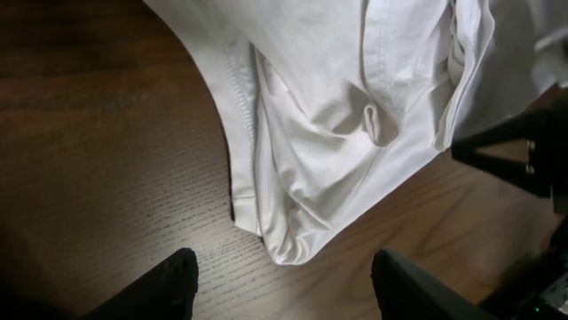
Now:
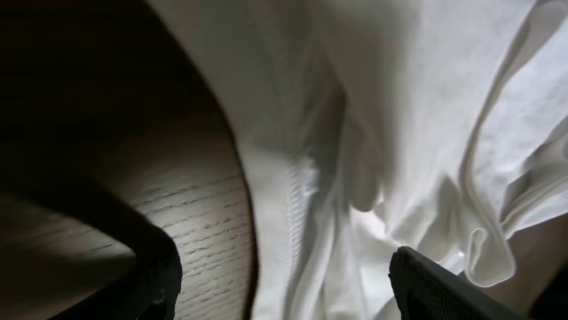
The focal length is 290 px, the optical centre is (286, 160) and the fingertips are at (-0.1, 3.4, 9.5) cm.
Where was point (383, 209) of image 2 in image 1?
[297, 102]
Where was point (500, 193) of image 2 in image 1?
[404, 94]
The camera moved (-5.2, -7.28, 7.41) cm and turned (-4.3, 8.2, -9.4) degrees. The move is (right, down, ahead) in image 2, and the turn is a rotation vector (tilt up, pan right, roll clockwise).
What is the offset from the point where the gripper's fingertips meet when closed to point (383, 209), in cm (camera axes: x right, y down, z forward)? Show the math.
Match in image 1: (297, 102)
Lens distortion: small
Without the rotation = (297, 102) rotated by (4.3, -8.2, 9.4) degrees = (267, 78)
Parallax in y = 78 - 209 = -131 px
Pixels from centre = 78 - 160 = -82 px
Depth = (focal length * move down - pixels from centre * move ahead) / parallax = (290 * (-7.28) - (-82) * 7.41) / (-131) = (-2111.2 - (-607.62)) / (-131) = -1503.58 / (-131) = 11.5 cm
Right of the camera = (x - centre x) * depth / focal length = (383 - 286) * 11.5 / 290 = 3.8 cm
Down from the camera = (y - centre y) * depth / focal length = (209 - 160) * 11.5 / 290 = 1.9 cm
Offset = (right, down, depth) - fingertips = (3.8, 1.9, 11.5) - (-0.1, 3.4, 9.5) = (3.9, -1.5, 2.0) cm
Between the fingers? no
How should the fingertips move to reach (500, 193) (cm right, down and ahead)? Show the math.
Match in image 1: (404, 94)
Lens distortion: small
Without the rotation = (404, 94) rotated by (4.3, -8.2, 9.4) degrees = (370, 91)
Parallax in x = 370 - 500 = -130 px
Pixels from centre = 370 - 286 = 84 px
Depth = (focal length * move right - pixels from centre * move ahead) / parallax = (290 * (-5.2) - 84 * 7.41) / (-130) = (-1508 - 622.44) / (-130) = -2130.44 / (-130) = 16.4 cm
Right of the camera ≈ 12.4 cm
Down from the camera ≈ 1.9 cm
Offset = (right, down, depth) - fingertips = (12.4, 1.9, 16.4) - (-0.1, 3.4, 9.5) = (12.5, -1.5, 6.9) cm
Between the fingers? no
